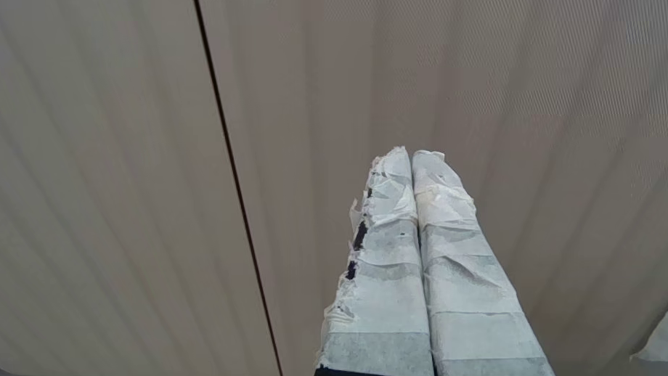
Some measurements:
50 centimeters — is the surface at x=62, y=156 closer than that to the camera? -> yes
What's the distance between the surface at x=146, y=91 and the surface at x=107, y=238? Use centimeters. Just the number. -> 18.3
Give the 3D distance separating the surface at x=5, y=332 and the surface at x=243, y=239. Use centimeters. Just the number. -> 38.6
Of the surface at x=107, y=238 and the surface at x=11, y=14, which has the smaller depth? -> surface at x=11, y=14
